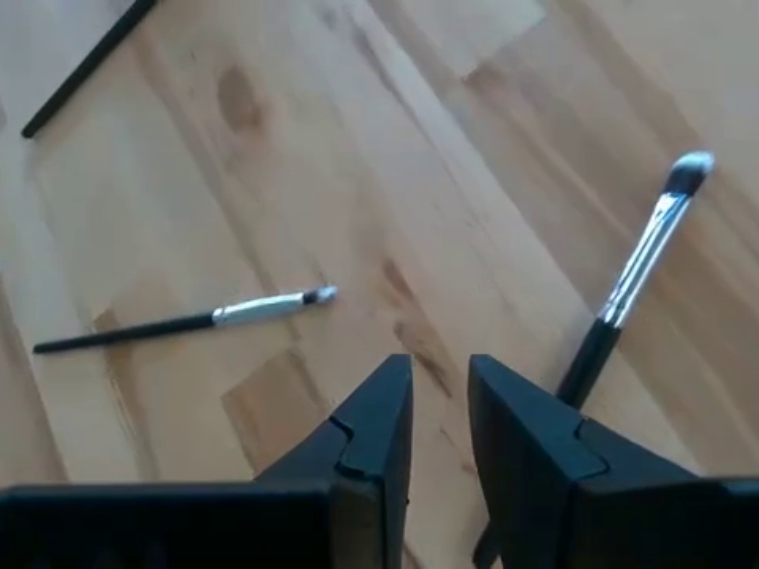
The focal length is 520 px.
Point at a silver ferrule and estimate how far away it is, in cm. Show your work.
Pixel: (671, 206)
Edges: (610, 324), (678, 194)
Size in pixels = sqrt((678 - 610)**2 + (324 - 194)**2) = 147 px
Actual size ~ 4.1 cm
Distance = focal length * actual size / size in pixels = 520 * 4.1 / 147 = 14.5 cm
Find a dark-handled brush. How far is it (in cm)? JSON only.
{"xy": [693, 166], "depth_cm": 14.3}
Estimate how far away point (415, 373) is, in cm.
16.9
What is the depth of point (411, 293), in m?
0.173
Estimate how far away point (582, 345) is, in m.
0.149
